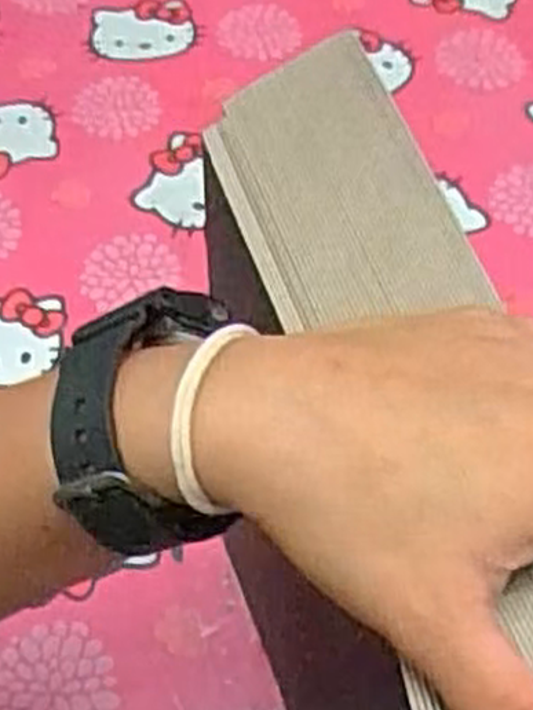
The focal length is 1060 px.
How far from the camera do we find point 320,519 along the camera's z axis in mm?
227

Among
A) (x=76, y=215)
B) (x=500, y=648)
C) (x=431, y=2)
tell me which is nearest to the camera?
(x=500, y=648)

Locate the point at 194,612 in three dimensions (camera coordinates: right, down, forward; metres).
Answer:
(-0.035, 0.126, 0.511)

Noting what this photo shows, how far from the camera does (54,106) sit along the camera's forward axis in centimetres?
74.6

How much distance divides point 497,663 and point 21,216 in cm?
53.2

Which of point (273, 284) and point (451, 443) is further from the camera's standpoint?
point (273, 284)

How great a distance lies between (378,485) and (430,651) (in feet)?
0.118

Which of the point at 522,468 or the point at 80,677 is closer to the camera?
the point at 522,468

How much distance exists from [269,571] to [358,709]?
7.7 centimetres

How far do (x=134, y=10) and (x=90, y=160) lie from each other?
15.9cm

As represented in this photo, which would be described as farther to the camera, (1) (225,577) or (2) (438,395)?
(1) (225,577)

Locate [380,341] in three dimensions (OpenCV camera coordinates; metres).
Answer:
(0.027, -0.003, 0.253)

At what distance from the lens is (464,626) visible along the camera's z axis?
21.7cm

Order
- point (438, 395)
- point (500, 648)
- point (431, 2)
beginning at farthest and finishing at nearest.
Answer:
point (431, 2) > point (438, 395) > point (500, 648)

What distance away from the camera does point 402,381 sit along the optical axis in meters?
0.242

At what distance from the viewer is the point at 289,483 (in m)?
0.229

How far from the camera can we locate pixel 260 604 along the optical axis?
0.517 m

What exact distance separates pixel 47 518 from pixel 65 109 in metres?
0.522

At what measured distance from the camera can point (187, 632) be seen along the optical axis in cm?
50.6

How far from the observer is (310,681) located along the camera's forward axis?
1.679 feet

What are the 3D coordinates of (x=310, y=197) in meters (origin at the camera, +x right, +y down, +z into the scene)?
(0.013, -0.048, 0.329)

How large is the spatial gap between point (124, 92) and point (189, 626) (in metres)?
0.412

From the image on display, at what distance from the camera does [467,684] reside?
21.5cm
